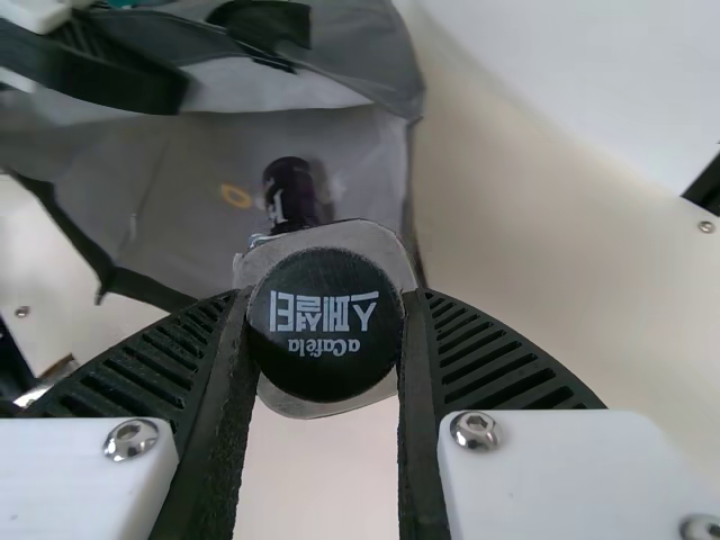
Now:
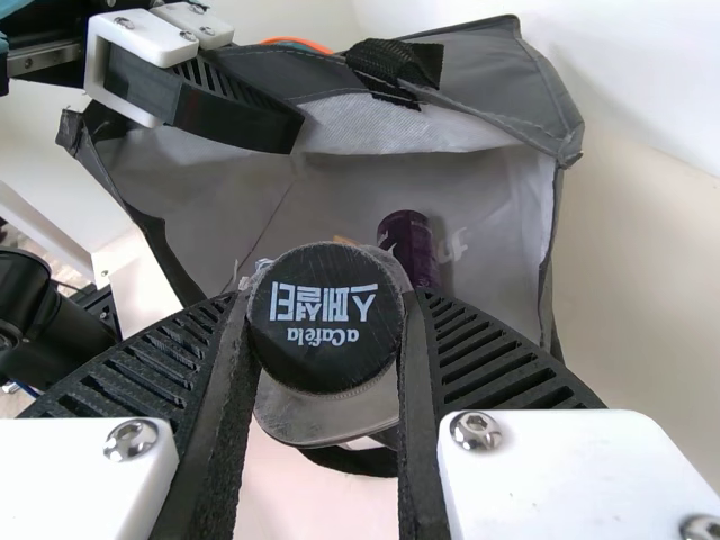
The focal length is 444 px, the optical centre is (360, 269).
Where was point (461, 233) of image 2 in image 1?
[340, 175]
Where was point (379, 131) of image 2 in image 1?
[260, 91]
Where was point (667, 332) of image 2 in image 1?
[505, 247]
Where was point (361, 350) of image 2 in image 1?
moved
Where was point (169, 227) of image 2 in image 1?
[60, 191]
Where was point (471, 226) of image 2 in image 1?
[348, 169]
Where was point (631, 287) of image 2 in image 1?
[479, 213]
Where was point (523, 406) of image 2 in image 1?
on the gripper
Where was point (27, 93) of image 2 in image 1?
out of view
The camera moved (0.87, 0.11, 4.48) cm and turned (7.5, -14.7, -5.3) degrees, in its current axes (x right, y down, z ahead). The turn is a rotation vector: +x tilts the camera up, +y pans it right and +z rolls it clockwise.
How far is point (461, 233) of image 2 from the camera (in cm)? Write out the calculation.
Match in image 1: (340, 175)
Lens distortion: small
With the camera's turn undone = (340, 175) rotated by (-7.5, 14.7, 5.3) degrees = (461, 237)
Shift in y = 237 - 233 = 4 px, too small to triangulate
Depth ≈ 45.2 cm
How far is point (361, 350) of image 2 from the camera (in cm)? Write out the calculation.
Match in image 1: it moved, so can't triangulate
Depth ≈ 10.4 cm
